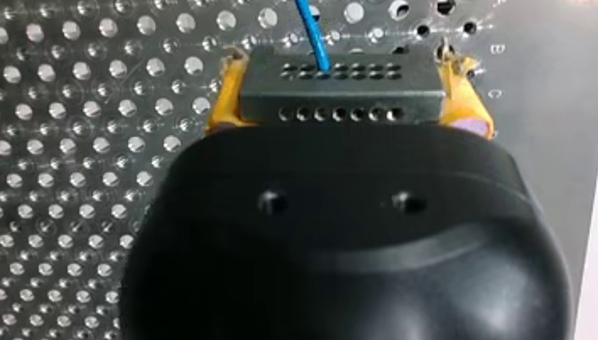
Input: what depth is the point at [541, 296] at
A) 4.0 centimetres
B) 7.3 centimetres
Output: B
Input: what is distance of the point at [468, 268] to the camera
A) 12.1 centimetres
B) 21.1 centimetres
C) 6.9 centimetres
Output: C
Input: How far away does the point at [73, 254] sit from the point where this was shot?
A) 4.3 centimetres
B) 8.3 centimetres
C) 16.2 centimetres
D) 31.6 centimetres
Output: D
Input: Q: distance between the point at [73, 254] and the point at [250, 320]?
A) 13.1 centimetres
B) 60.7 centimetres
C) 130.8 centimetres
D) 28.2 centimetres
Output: D
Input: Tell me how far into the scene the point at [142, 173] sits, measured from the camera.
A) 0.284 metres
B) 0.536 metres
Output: A
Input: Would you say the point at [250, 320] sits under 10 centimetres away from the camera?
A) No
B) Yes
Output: B
